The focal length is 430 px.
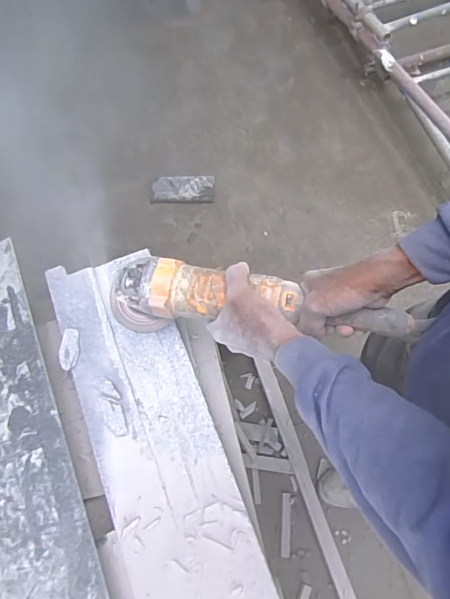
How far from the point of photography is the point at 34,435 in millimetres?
542

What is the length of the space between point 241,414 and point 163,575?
2.754 ft

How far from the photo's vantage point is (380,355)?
744mm

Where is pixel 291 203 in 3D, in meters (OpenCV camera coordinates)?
(0.241, -0.348, 1.550)

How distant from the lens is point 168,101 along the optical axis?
177.3cm

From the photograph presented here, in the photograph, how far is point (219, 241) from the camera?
1.536m

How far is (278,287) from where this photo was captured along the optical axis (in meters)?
0.502

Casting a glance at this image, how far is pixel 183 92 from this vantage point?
1792 millimetres

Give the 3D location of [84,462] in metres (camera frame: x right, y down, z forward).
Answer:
(-0.183, 0.212, 0.571)

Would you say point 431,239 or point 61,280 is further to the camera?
point 61,280

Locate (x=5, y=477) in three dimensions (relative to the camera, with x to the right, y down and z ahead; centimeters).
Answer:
(-26.7, 21.7, 53.7)

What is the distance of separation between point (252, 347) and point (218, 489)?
191 mm

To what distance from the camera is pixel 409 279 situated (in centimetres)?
43.1

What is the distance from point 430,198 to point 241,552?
1.445 metres

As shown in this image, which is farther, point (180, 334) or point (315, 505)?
point (315, 505)

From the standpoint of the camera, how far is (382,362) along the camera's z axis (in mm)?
738

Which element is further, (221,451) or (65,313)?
(65,313)

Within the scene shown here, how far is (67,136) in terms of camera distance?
1.700 metres

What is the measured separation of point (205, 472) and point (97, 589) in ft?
0.538

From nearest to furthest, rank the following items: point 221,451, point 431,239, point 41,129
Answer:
point 431,239, point 221,451, point 41,129

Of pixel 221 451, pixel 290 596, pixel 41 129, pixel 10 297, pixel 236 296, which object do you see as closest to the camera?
pixel 236 296

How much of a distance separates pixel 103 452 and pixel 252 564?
0.727 feet

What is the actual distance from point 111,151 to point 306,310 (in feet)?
4.533
